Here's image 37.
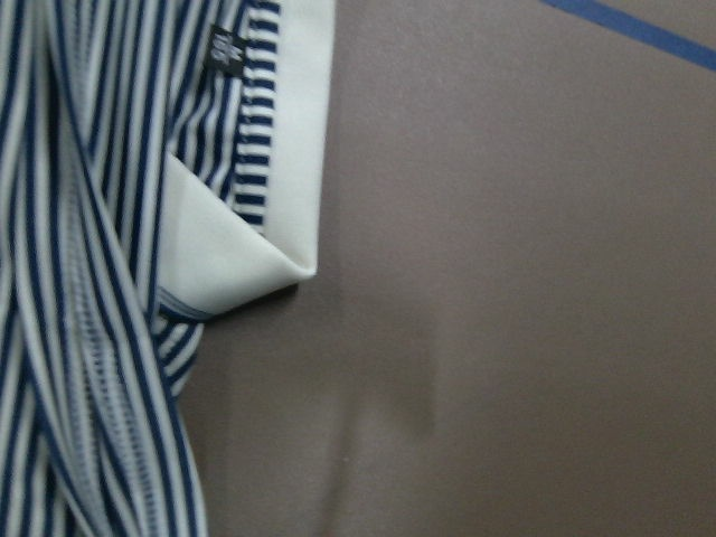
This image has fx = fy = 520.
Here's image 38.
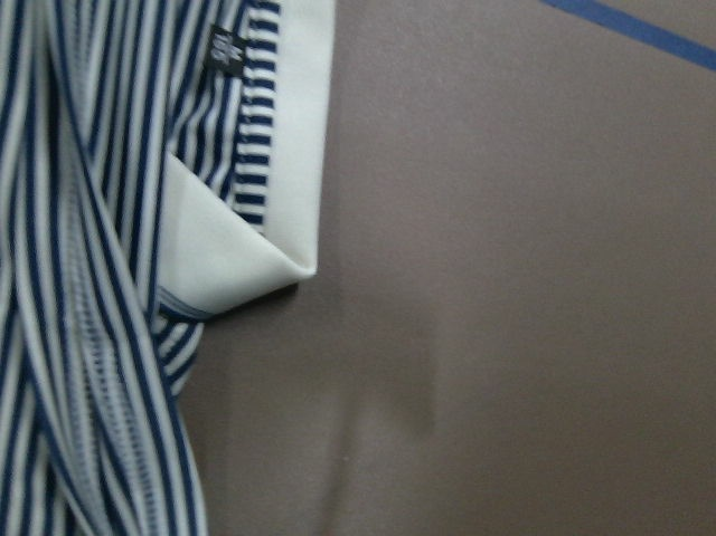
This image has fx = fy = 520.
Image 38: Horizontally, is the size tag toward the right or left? left
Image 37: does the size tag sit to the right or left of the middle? left
